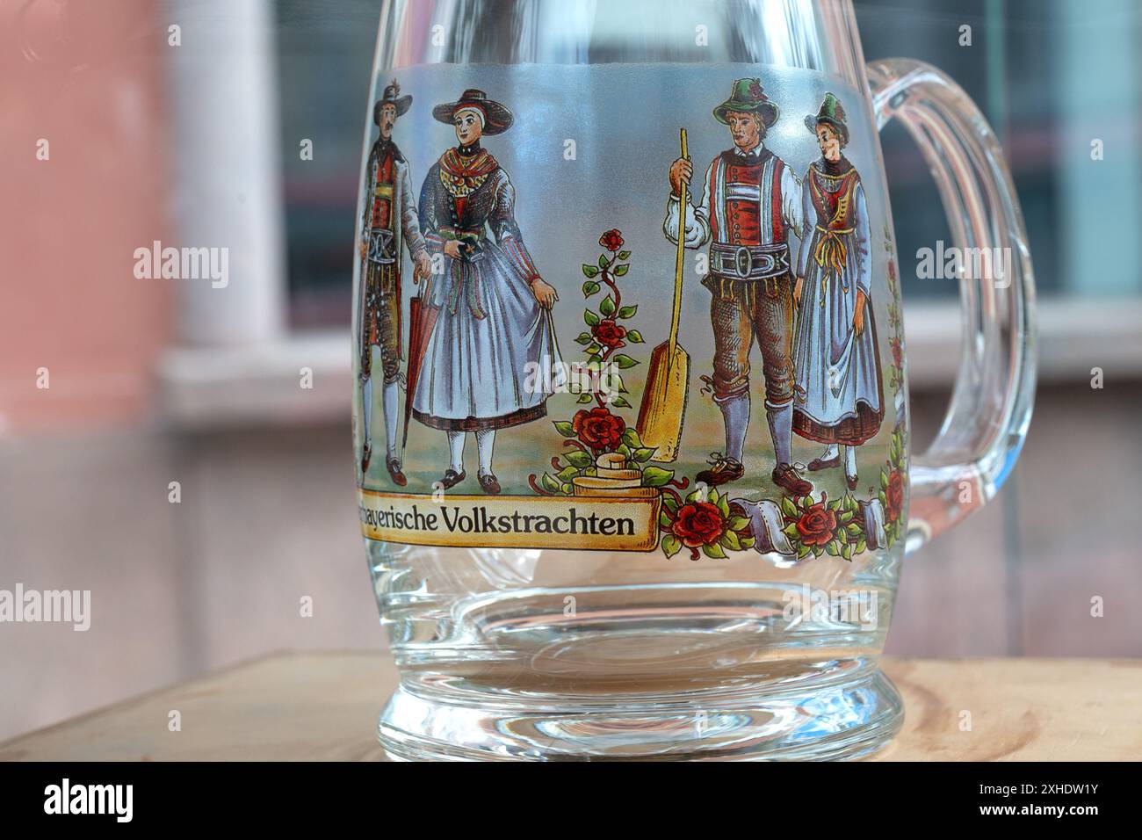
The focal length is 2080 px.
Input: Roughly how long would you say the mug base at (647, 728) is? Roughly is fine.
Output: close to 3 inches
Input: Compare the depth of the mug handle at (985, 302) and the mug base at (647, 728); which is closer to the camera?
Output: The mug base is nearer.
